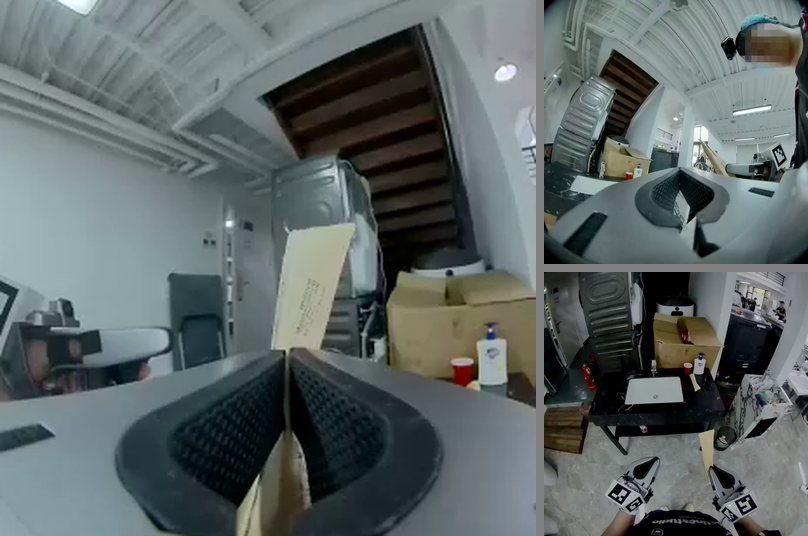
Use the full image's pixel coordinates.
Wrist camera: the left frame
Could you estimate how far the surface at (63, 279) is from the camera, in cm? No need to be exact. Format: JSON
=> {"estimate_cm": 183}
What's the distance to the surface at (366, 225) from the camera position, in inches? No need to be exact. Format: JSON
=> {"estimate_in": 56}
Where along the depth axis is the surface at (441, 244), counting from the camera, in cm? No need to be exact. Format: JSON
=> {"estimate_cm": 239}
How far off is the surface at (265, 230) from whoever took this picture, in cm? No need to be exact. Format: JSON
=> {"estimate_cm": 360}
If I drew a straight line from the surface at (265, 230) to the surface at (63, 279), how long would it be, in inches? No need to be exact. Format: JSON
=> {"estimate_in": 96}
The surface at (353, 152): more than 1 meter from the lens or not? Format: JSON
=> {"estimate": true}
